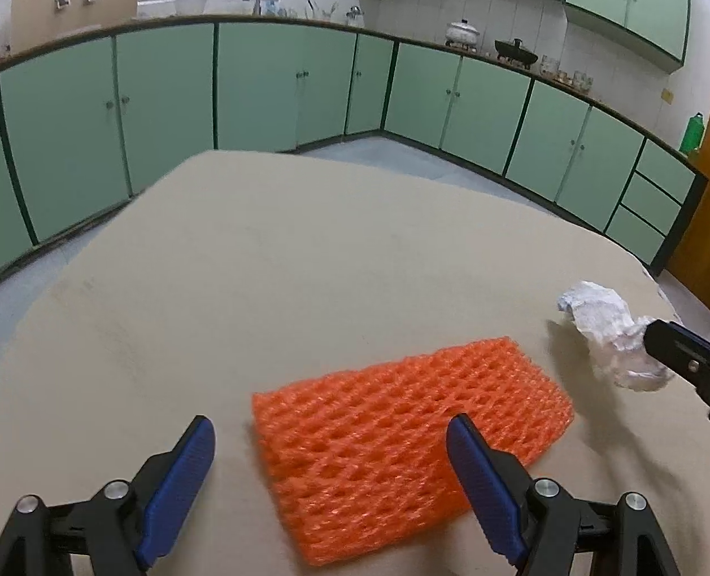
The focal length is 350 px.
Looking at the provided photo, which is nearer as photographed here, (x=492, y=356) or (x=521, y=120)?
(x=492, y=356)

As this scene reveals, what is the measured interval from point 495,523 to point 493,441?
0.053 m

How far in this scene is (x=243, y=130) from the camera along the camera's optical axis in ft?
4.735

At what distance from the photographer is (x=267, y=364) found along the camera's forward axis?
0.500ft

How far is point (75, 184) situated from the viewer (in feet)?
2.990

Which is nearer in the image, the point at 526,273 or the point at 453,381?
the point at 453,381

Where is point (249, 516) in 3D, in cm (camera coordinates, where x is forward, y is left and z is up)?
(9.9, 3.7, -8.0)

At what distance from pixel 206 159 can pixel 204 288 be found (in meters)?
0.221

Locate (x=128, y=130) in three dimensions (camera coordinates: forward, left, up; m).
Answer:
(0.992, 0.821, 0.621)

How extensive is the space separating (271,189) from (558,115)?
1.988 meters

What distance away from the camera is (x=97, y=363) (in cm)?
13.2

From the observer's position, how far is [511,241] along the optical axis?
28.9cm

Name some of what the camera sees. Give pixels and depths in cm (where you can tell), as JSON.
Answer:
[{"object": "paper ball", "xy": [606, 329], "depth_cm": 15.2}, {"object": "orange foam net sleeve", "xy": [403, 447]}, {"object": "beige table", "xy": [274, 278], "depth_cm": 19.9}]

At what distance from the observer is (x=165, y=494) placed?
0.213 ft

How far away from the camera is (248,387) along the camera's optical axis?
141 mm

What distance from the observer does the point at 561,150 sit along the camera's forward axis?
1634mm

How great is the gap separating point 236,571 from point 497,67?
7.472 ft
